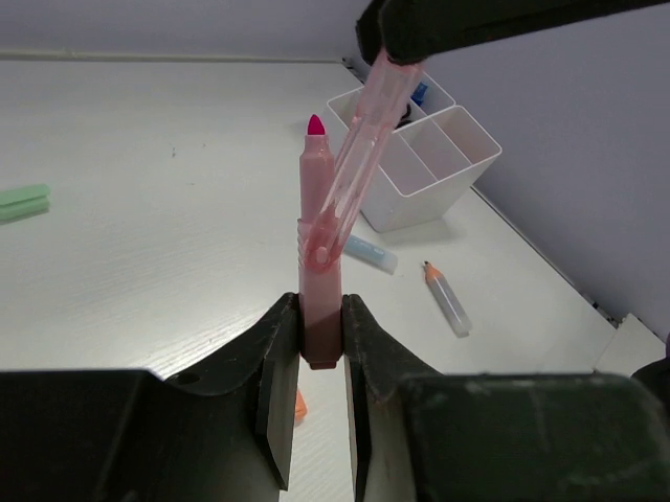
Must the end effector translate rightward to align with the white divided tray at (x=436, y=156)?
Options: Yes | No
Yes
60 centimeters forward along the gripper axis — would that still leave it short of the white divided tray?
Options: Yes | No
No
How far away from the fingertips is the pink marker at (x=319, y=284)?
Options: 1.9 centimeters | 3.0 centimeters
3.0 centimeters
